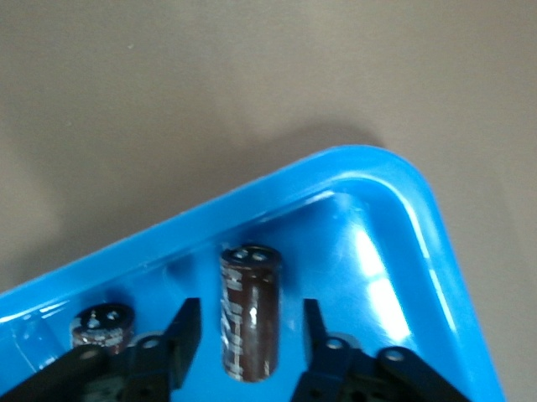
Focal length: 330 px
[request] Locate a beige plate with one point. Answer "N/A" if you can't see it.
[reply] N/A
[request] In the gripper's frame of reference, is the brown electrolytic capacitor at (250, 314) up or down from the jaws' axis, and how much? Answer in centimeters. Answer "N/A" if you can't see it.
[reply] up: 1.2 centimetres
